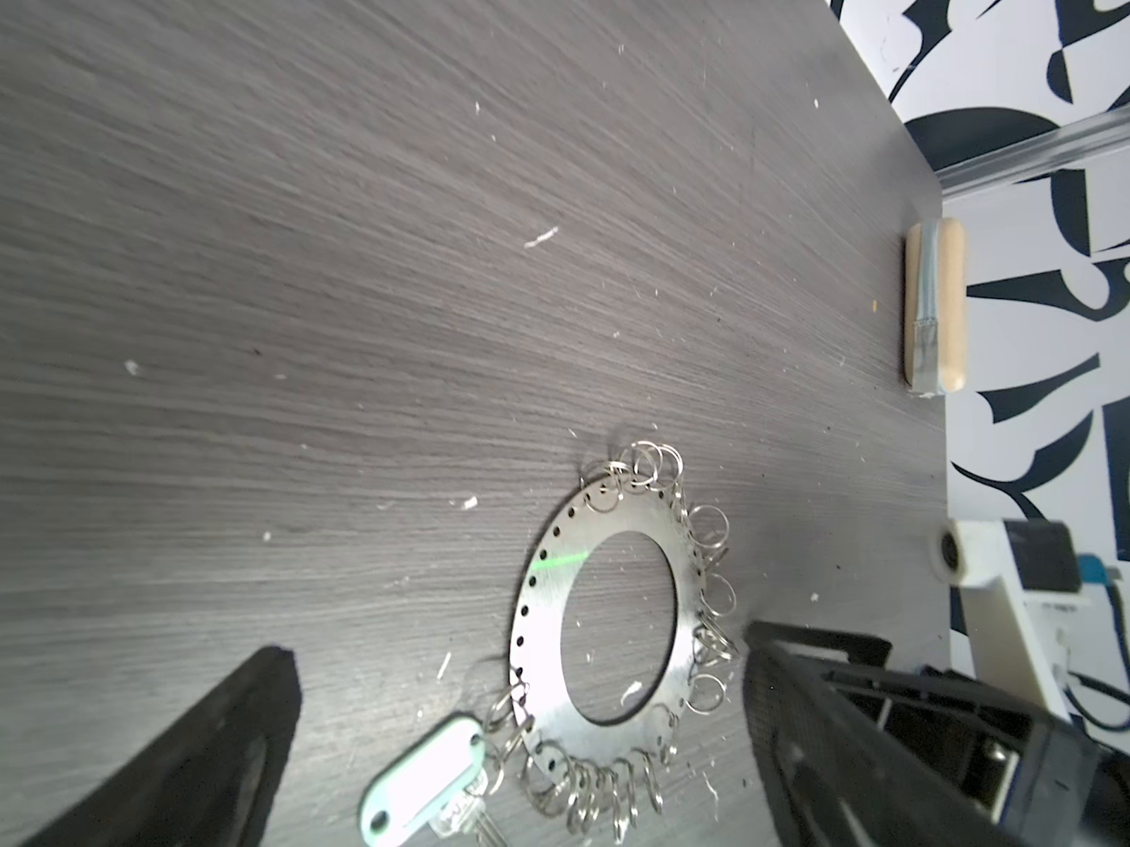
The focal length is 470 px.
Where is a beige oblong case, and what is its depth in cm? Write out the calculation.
Pixel: (937, 292)
Edge pixels: (935, 219), (935, 394)
Apparent span = 394 - 219 = 175 px
True span ≈ 17.9 cm
Depth = focal length * true span / apparent span = 470 * 17.9 / 175 = 48.1 cm
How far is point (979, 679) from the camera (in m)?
0.23
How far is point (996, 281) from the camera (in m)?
0.64
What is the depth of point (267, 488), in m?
0.15
